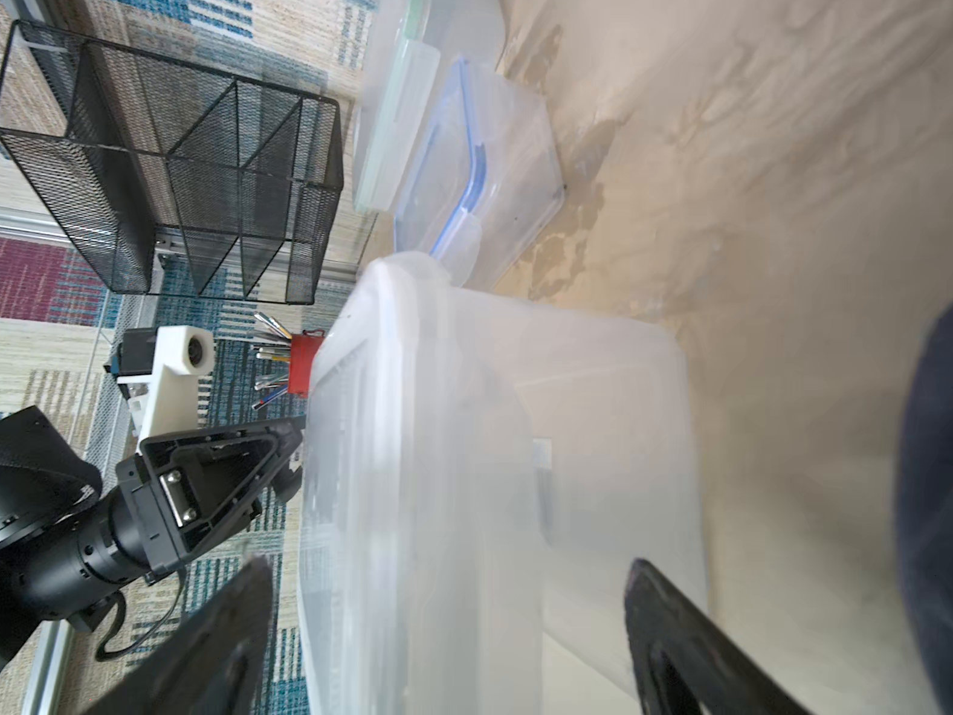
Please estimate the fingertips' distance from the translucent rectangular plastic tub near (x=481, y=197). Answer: Approx. 153 millimetres.
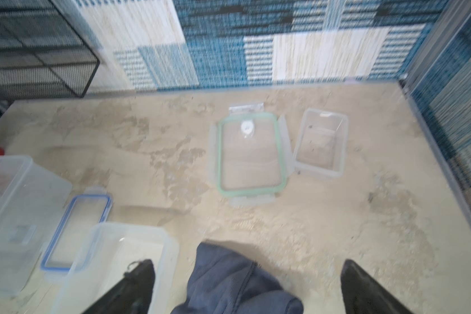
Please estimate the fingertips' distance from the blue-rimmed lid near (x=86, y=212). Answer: Approx. 448 millimetres.
